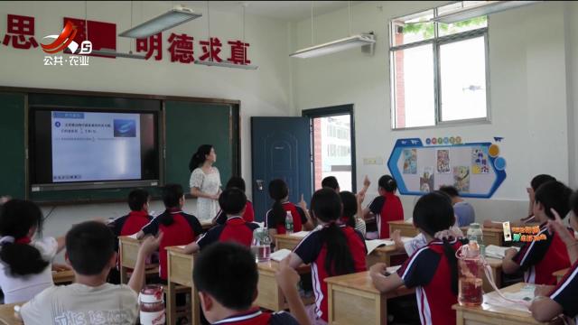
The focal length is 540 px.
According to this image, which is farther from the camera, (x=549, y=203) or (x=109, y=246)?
(x=549, y=203)

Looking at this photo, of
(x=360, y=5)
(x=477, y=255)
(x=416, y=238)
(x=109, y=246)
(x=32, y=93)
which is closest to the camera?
(x=109, y=246)

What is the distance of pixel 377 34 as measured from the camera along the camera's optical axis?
21.2 feet

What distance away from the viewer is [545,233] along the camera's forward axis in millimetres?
2559

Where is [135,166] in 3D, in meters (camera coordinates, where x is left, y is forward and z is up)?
(1.72, 6.09, -0.05)

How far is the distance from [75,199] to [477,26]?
4.52 m

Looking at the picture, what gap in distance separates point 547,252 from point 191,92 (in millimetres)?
4840

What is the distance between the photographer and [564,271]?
2.49 m

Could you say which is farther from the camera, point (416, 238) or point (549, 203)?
point (416, 238)

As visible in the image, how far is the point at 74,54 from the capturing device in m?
5.73

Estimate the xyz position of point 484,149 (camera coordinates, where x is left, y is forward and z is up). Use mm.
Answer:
(-1963, 5457, 131)

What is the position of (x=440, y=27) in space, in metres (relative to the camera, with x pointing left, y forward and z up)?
(-1.65, 5.91, 1.47)

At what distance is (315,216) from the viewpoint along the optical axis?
2.72 metres

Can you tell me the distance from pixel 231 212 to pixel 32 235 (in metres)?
1.16

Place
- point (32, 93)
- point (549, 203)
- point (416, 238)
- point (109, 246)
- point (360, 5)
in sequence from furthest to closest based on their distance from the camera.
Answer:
point (360, 5)
point (32, 93)
point (416, 238)
point (549, 203)
point (109, 246)

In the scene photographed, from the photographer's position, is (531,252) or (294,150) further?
(294,150)

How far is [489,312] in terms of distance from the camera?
1.92 m

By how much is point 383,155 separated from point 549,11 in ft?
7.74

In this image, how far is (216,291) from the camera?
1281 mm

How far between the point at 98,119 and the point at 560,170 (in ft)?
15.1

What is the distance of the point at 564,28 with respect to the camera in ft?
15.8

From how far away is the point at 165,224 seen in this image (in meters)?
3.85

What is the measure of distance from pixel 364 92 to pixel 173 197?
3.50 metres
